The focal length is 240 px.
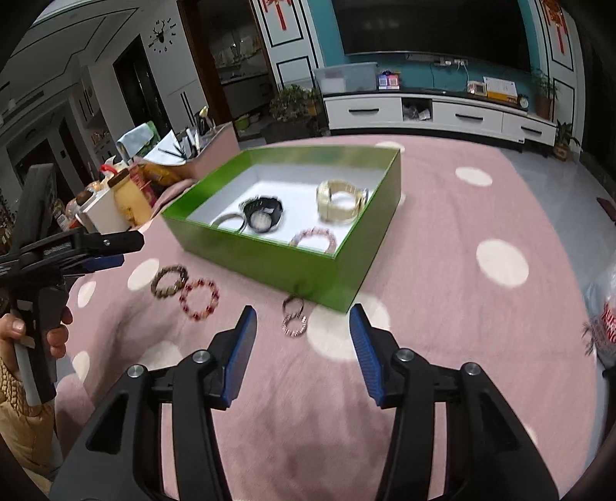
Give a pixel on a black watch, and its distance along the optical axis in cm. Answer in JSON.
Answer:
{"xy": [264, 216], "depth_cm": 30.1}

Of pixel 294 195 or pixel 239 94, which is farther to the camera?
pixel 239 94

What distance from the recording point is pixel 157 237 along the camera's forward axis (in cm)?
39.6

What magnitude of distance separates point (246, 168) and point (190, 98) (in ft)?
9.018

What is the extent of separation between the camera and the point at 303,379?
16.8 cm

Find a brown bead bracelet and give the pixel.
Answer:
(169, 281)

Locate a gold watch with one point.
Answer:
(341, 200)

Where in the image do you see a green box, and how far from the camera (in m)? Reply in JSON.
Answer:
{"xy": [270, 256], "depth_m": 0.200}

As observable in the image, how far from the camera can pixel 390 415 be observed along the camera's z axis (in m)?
0.131

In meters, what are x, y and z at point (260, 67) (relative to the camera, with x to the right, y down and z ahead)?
(-0.757, -3.127, 3.121)

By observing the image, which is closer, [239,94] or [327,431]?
[327,431]

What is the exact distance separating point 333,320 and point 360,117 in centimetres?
181.9

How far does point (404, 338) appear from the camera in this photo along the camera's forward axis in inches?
6.83

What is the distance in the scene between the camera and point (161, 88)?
2.131 meters

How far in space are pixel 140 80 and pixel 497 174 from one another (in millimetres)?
4383

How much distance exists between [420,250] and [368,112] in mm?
1715

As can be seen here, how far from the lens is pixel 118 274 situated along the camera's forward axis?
13.37 inches

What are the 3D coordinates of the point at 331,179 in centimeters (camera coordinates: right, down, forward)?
(4.2, -11.1, 35.6)

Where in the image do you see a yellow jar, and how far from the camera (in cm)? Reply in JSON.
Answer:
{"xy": [131, 197], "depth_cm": 42.5}

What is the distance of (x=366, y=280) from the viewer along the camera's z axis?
0.743 feet

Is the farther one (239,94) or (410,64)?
(239,94)

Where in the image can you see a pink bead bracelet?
[314,239]

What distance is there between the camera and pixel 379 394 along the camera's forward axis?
65 mm
